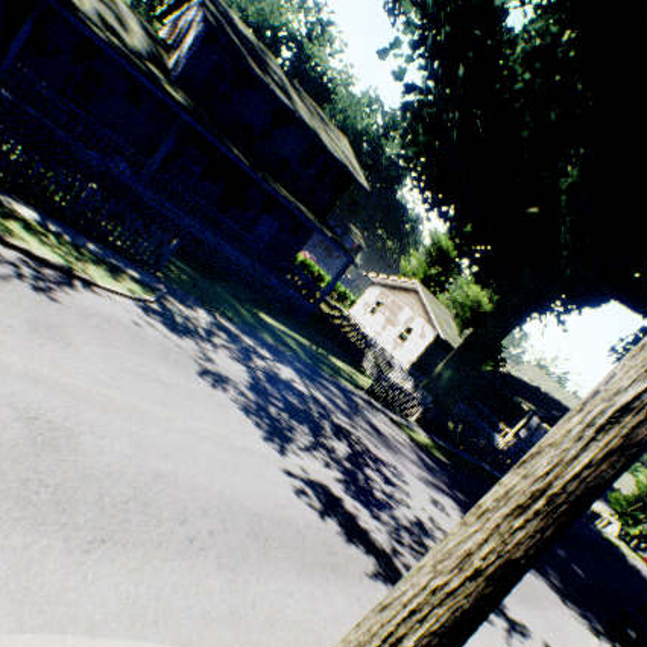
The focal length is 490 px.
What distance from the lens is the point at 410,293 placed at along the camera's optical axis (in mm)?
41138

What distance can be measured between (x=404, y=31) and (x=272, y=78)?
1077 centimetres

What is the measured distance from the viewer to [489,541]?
3697mm

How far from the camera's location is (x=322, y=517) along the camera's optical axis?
347 inches

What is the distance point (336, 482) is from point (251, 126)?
2082cm

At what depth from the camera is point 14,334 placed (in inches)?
304

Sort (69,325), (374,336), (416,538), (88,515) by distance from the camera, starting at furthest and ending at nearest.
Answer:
(374,336) → (416,538) → (69,325) → (88,515)

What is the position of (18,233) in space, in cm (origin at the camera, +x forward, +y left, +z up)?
(1108, 621, 177)

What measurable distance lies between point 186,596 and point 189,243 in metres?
20.7

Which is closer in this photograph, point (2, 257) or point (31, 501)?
point (31, 501)

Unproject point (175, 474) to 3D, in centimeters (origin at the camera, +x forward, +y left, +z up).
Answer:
(710, 211, -222)

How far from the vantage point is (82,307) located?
1017 cm

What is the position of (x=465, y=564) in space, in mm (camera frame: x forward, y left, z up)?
(3730, -1178, -2001)

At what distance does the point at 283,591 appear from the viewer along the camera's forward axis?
20.5 feet

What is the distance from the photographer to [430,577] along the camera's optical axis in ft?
12.6

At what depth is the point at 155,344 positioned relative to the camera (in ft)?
35.7

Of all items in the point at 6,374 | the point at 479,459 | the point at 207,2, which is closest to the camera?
the point at 6,374

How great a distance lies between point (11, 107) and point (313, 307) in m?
15.4

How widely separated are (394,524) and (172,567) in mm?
6530

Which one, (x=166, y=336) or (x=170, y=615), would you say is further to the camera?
(x=166, y=336)

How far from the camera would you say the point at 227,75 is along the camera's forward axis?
25178 mm

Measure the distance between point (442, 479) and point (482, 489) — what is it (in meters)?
4.82

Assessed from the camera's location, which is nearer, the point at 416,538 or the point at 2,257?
the point at 2,257
